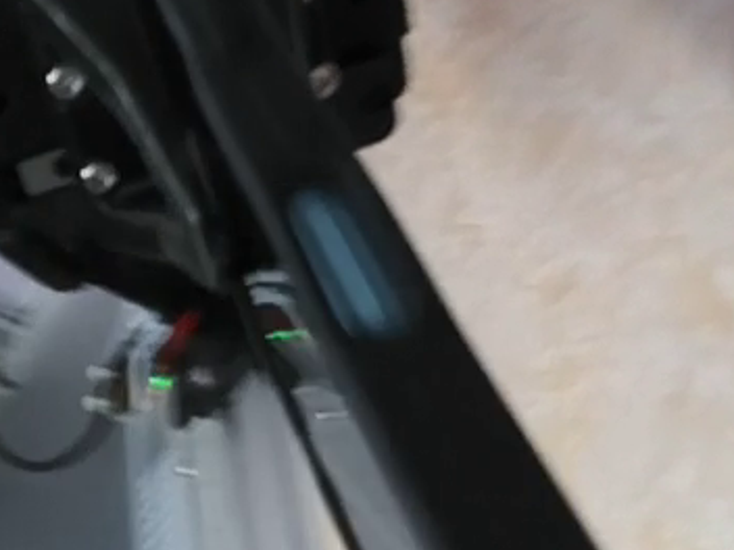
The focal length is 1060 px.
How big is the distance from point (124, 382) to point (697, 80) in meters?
0.409

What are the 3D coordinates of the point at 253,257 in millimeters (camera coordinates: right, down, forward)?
(-16, -3, 154)

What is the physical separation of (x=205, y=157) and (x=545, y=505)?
0.094 meters

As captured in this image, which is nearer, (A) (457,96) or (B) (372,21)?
(B) (372,21)

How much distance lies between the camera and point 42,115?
0.215 metres

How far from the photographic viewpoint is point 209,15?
0.409 ft

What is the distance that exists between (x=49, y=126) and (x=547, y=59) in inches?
10.89

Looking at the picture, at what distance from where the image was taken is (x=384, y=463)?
0.271 feet

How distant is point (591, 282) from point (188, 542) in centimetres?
24.8

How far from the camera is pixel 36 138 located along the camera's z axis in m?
0.218

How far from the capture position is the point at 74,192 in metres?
0.230

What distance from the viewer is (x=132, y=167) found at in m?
0.202

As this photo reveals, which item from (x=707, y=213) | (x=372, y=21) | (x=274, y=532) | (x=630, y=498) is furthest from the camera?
(x=274, y=532)

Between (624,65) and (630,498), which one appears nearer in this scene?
(630,498)

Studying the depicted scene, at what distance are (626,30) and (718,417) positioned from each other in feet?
0.584

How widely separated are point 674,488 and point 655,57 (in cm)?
17.1

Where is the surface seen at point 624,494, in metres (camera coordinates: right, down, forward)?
(0.079, 0.068, 0.317)

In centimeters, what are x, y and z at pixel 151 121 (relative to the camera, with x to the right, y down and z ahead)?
(-3.3, -2.3, 16.0)

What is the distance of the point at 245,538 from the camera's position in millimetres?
469

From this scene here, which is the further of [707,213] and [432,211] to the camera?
[432,211]

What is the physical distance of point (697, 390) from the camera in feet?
1.020

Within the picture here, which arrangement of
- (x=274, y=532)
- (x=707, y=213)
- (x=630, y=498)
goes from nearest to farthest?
(x=630, y=498), (x=707, y=213), (x=274, y=532)

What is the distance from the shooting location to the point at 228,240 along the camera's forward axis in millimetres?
153
